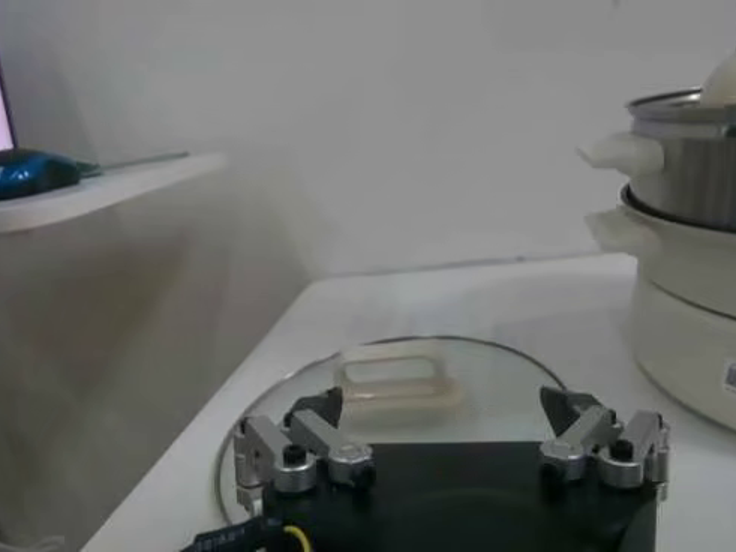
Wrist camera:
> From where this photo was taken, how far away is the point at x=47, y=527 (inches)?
Approx. 43.6 inches.
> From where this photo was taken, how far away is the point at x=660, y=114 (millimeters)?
Approx. 301 millimeters.
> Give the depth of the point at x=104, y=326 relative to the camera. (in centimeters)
Approx. 88.5 centimeters.
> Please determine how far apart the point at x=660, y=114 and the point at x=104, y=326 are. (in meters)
Approx. 0.885 meters.
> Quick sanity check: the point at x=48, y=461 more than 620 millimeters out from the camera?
Yes.
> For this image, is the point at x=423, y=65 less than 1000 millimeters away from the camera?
Yes.
